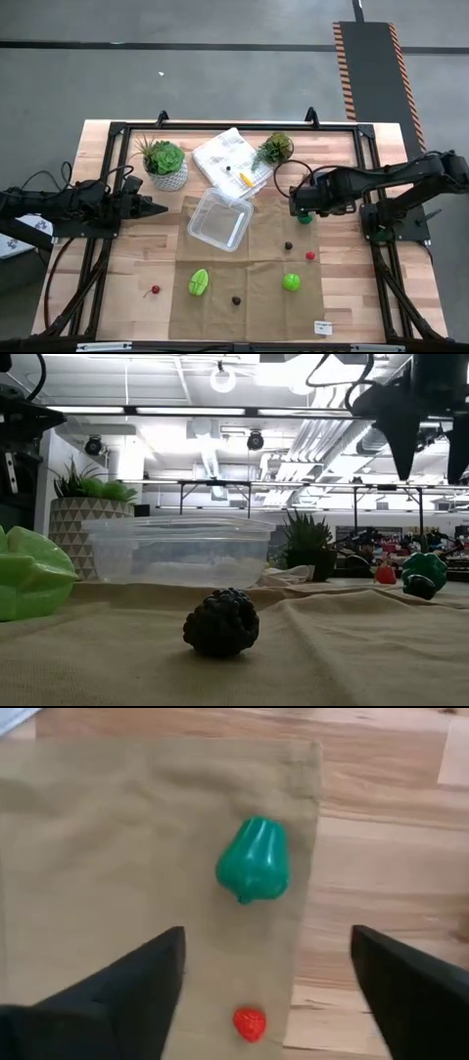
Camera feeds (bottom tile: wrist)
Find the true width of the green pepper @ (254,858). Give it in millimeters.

48

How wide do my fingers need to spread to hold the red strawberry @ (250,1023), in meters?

0.027

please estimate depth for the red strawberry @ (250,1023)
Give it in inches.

10.2

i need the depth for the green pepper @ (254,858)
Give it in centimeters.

20.4

